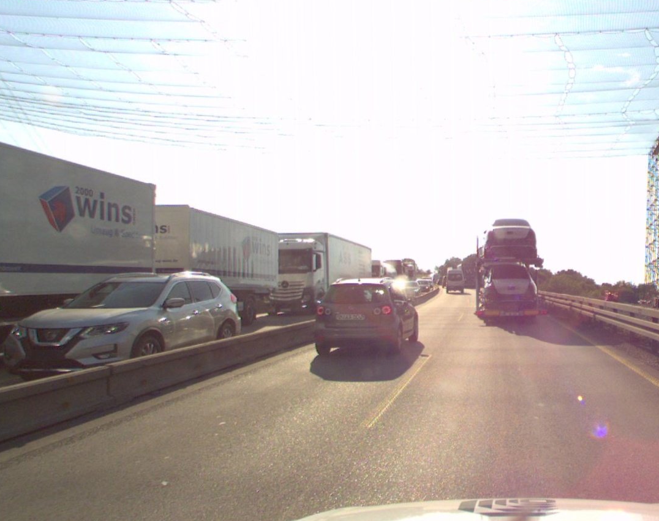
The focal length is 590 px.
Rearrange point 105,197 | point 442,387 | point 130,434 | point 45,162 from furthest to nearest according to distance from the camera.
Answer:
point 105,197
point 45,162
point 442,387
point 130,434

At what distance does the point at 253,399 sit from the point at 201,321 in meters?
3.91

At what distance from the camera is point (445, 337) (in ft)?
51.5

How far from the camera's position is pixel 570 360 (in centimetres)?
1029

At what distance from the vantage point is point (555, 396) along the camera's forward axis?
712 centimetres

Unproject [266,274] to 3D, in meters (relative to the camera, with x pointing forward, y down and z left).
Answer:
(24.49, 0.57, 2.05)

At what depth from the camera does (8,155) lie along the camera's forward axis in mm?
12510

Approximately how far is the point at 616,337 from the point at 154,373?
10422mm

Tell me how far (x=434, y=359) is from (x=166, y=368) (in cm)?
446

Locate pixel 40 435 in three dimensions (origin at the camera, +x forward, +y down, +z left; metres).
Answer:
(6.97, 1.74, 2.70)

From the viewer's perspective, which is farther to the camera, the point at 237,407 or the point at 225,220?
the point at 225,220

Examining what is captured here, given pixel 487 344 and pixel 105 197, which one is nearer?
pixel 487 344

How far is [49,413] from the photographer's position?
24.4ft

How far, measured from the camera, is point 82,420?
7617mm

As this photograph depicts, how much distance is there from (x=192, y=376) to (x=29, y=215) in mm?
4978

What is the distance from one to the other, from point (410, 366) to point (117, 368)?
14.6 ft

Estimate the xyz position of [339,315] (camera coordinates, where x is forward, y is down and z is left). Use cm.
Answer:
(1157, 102, -31)

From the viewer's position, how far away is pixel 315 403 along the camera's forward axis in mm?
7678

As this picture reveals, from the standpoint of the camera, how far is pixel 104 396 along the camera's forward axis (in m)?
8.24

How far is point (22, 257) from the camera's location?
1276cm

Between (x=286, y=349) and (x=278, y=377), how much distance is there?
13.5ft

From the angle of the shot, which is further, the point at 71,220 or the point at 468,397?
the point at 71,220

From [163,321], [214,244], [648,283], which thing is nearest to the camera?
[163,321]
